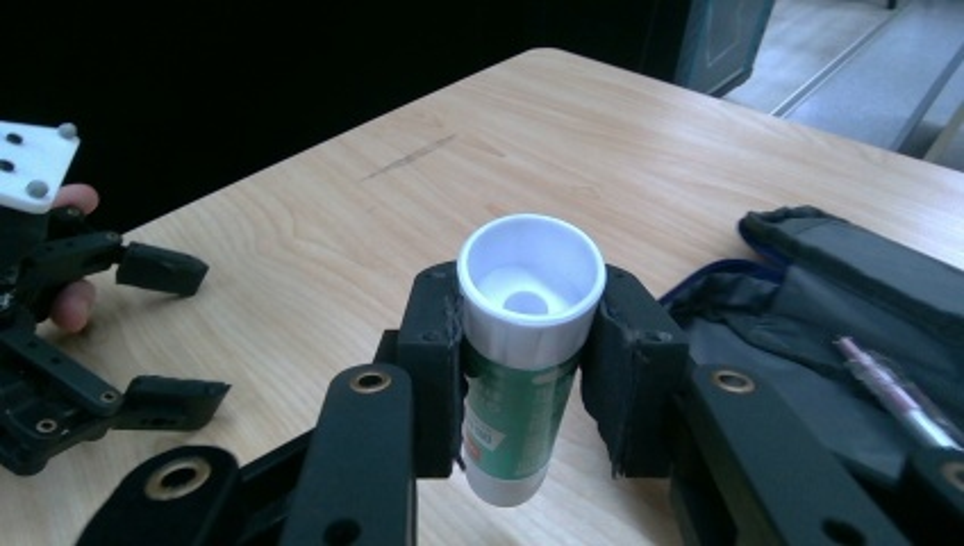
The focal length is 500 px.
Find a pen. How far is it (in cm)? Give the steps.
Position in the image: (894, 392)
Edges: (885, 408), (911, 382)
Apparent size = √((911 − 885)² + (408 − 382)²) = 37 px
Physical size ≈ 1.5 cm
Depth = focal length × physical size ÷ apparent size = 500 × 1.5 ÷ 37 = 20.3 cm
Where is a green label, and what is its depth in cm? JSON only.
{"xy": [517, 396], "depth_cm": 8.4}
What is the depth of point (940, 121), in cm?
133.1
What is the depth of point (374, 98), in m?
1.07
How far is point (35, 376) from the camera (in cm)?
17.9
